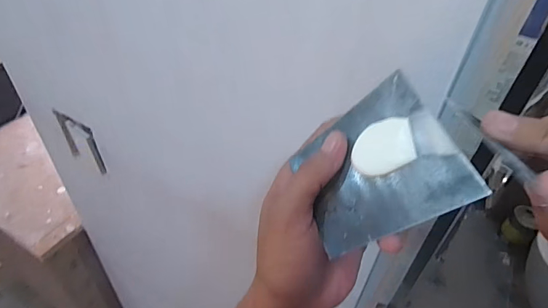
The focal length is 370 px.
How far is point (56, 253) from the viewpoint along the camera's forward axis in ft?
3.720

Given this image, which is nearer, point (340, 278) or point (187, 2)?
point (340, 278)

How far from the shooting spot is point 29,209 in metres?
1.241

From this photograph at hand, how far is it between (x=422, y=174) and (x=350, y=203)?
0.048m

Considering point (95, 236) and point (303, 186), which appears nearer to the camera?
point (303, 186)

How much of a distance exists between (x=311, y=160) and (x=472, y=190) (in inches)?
3.73

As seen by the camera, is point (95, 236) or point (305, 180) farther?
point (95, 236)

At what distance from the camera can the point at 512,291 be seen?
1.816 metres

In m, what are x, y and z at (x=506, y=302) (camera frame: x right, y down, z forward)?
(1.121, 0.717, 1.804)

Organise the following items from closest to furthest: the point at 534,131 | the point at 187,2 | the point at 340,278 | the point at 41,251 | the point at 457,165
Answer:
the point at 534,131 < the point at 457,165 < the point at 340,278 < the point at 187,2 < the point at 41,251

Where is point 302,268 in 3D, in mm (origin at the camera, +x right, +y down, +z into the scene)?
(19, 76, 249)

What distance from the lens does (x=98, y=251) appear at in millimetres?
1280

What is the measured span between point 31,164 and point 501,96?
144.3 centimetres

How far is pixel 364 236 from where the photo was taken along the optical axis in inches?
9.03

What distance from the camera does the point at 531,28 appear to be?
0.320m

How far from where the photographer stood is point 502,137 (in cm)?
18.3

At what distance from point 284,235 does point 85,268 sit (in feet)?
4.141

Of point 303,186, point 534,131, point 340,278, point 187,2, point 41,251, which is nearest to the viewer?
point 534,131

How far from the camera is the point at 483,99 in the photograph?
0.372 m

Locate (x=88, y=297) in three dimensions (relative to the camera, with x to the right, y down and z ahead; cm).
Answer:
(-68.1, 52.9, 137.6)

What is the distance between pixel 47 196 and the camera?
126.9cm

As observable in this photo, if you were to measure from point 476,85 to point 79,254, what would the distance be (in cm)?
125.9

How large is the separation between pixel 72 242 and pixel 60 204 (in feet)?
0.462
